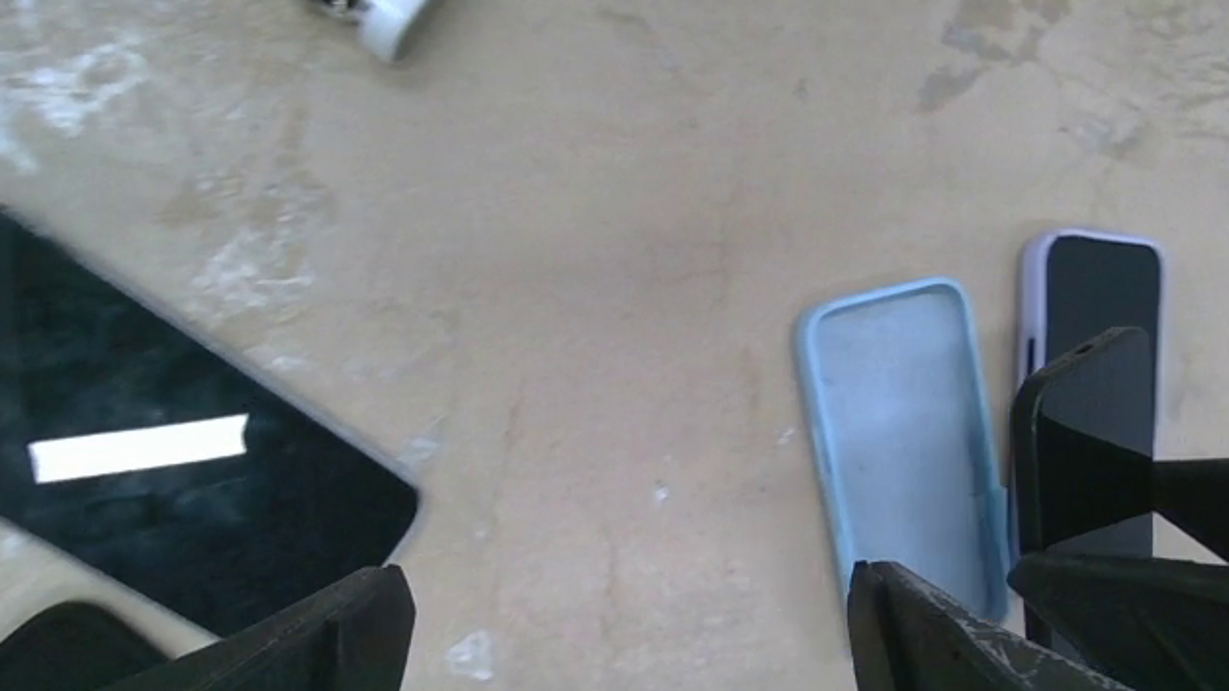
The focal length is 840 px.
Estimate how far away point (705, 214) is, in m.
0.30
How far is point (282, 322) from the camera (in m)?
0.25
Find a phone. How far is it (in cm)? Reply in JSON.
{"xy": [20, 380], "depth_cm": 22.2}
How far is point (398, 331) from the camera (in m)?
0.26
